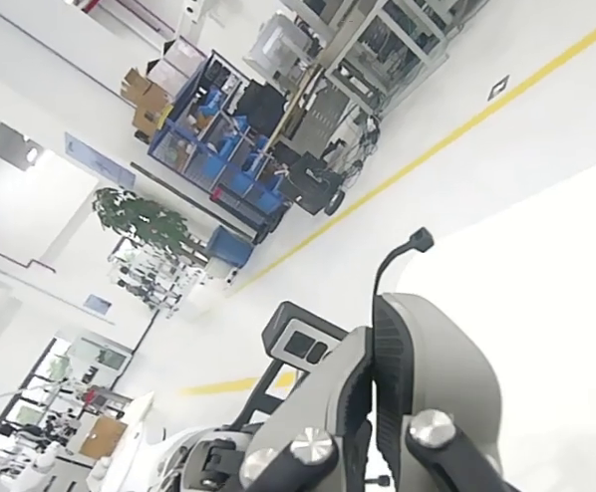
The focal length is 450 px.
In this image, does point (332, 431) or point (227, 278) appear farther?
point (227, 278)

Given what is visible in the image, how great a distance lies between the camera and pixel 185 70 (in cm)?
512.4

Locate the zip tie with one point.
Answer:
[420, 237]

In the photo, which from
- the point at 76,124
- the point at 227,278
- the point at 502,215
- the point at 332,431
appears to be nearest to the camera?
the point at 332,431

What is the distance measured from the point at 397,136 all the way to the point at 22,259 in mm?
5534

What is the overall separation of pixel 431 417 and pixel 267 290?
13.231ft

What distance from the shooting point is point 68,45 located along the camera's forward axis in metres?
5.212

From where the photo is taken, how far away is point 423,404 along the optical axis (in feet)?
0.301

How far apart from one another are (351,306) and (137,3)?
5871 millimetres

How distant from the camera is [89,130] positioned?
5.082 metres

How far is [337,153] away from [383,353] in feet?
14.371

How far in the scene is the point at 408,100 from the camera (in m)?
3.860

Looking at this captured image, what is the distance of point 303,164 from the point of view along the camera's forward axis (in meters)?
4.137

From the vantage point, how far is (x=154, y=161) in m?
5.227

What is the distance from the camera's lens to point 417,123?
3.288 m

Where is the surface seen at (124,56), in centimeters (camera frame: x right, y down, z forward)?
(-170.3, -185.5, 534.9)

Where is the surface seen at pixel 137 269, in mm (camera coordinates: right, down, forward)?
(-2049, 391, 6281)
